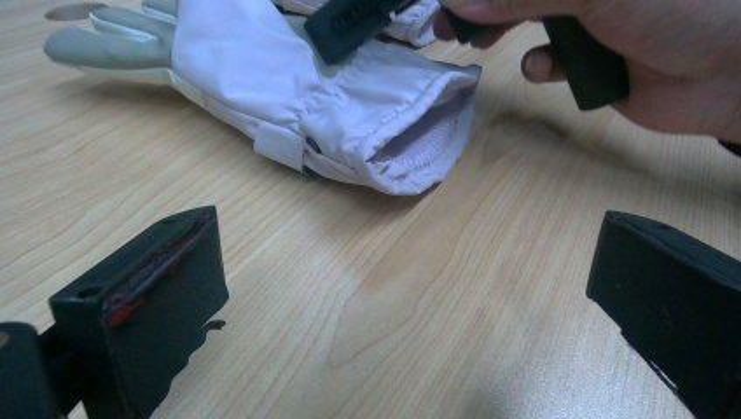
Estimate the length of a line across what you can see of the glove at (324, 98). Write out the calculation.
Real span: about 22.6 cm
Endpoints: (94, 25), (465, 143)
Span in pixels = sqrt((465 - 94)^2 + (143 - 25)^2) = 389 px
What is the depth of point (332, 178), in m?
0.174
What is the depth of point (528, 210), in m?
0.175
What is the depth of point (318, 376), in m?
0.119
